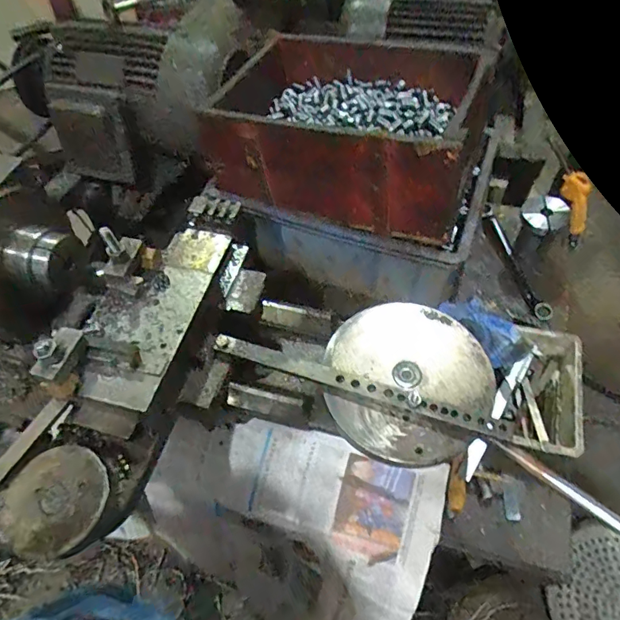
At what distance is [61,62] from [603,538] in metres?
1.520

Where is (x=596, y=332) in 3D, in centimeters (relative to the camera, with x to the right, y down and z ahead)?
(94.4, 7.3, 151.2)

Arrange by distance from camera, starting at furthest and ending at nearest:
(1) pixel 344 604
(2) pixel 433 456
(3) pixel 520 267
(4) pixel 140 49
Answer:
1. (3) pixel 520 267
2. (4) pixel 140 49
3. (1) pixel 344 604
4. (2) pixel 433 456

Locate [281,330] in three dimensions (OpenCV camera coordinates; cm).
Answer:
(-3.8, 2.7, 60.1)

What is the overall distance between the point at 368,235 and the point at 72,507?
0.468m

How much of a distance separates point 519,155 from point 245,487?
82.4 centimetres

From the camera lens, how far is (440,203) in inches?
23.34

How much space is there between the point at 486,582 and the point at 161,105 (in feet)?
4.106

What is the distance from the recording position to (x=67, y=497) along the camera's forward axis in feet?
1.403

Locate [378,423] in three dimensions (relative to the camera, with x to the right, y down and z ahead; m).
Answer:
(0.072, 0.119, 0.480)

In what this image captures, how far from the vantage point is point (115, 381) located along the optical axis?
0.468 metres

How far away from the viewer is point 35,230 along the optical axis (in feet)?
1.673

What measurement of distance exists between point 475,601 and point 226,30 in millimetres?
1969

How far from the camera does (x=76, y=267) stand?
544 mm

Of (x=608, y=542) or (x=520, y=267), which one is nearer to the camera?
(x=520, y=267)

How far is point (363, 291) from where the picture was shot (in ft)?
2.424

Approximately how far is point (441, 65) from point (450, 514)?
0.638m

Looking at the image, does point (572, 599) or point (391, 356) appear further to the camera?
point (572, 599)

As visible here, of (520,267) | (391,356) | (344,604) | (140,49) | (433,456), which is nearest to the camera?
(433,456)

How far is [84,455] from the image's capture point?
17.59 inches

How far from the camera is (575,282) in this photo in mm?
1504

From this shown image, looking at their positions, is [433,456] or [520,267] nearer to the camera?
[433,456]

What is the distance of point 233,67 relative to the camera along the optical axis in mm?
681
